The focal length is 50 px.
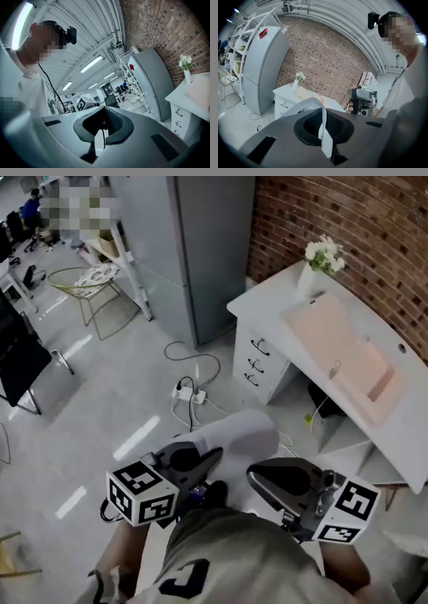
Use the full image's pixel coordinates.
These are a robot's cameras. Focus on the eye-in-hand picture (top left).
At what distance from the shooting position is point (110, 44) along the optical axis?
2018mm

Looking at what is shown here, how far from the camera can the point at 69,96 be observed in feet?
11.835

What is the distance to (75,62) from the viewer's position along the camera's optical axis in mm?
2187

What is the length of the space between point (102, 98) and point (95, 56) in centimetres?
291.6

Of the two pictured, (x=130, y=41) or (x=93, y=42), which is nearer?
(x=130, y=41)

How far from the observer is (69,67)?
228.7cm

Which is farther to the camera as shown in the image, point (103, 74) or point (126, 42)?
point (103, 74)

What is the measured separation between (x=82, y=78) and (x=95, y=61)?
2.314m

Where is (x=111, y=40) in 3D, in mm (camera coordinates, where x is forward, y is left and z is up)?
(1631, -266, 1680)

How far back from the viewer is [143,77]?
0.779 metres

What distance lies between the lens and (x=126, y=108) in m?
2.173

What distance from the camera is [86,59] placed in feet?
6.883

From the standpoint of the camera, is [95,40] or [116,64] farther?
[116,64]

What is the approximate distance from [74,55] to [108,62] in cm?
248.9

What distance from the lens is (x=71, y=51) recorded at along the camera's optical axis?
5.085ft

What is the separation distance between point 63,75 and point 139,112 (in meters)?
4.244

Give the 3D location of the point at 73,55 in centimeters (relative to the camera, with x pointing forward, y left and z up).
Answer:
(179.1, 136.2, 114.9)
